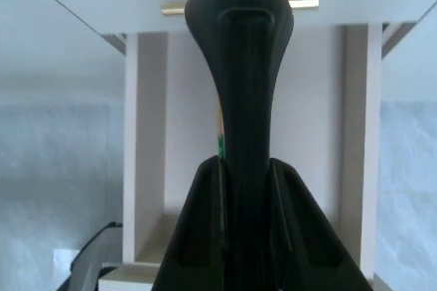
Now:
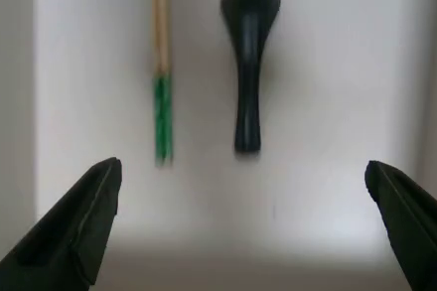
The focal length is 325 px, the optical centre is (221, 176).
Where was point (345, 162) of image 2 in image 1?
[306, 178]
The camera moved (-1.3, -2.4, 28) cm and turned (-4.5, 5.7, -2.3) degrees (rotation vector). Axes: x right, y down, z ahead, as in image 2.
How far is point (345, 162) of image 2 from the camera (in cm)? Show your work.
Same point in image 1: (306, 178)
Lens distortion: small
Corrected for the turn = (306, 178) rotated by (4.5, -5.7, 2.3) degrees = (273, 155)
Parallax in x = 273 - 345 = -72 px
Pixels from centre = 273 - 221 = 52 px
Depth = (focal length * move right - pixels from centre * move ahead) / parallax = (325 * (-1.3) - 52 * 28) / (-72) = (-422.5 - 1456) / (-72) = -1878.5 / (-72) = 26.1 cm
